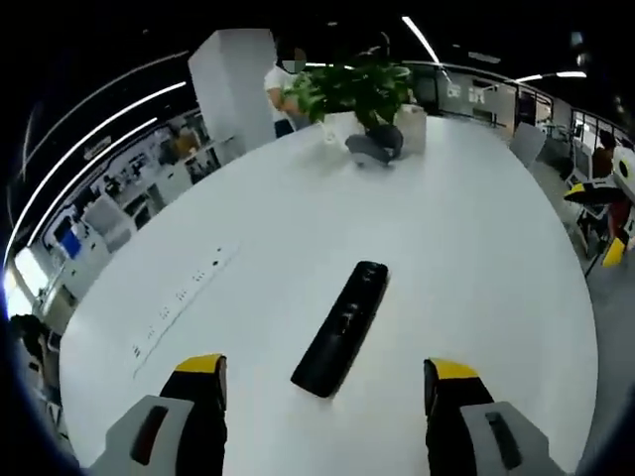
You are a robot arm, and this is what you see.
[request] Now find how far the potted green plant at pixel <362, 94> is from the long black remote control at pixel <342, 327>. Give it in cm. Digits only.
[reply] 52.4
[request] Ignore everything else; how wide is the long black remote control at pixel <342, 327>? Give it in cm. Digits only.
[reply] 4.2
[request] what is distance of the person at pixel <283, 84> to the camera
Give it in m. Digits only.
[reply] 1.021
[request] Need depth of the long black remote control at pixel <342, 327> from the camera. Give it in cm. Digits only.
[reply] 18.8
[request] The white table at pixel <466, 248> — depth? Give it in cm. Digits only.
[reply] 24.4
